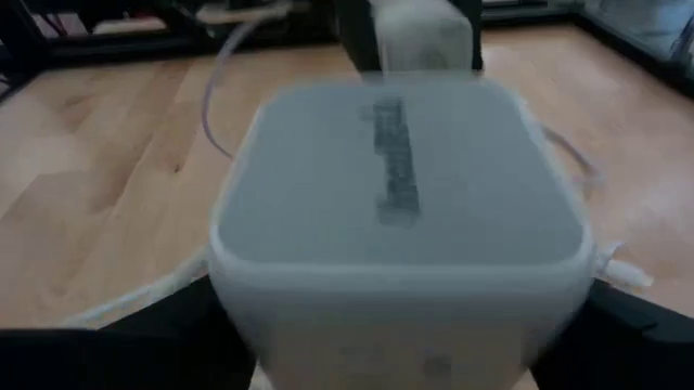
How far into the scene is the surface at (14, 273), counting from the camera, in cm? 23
the depth at the surface at (62, 72), in cm? 45
Tell me the distance from the viewpoint to the surface at (378, 114). (in cm) 7
What's the z-distance of the surface at (566, 157) from the camera, in cm? 28
For the surface at (441, 323) and the surface at (12, 195), which is farther from the camera? surface at (12, 195)
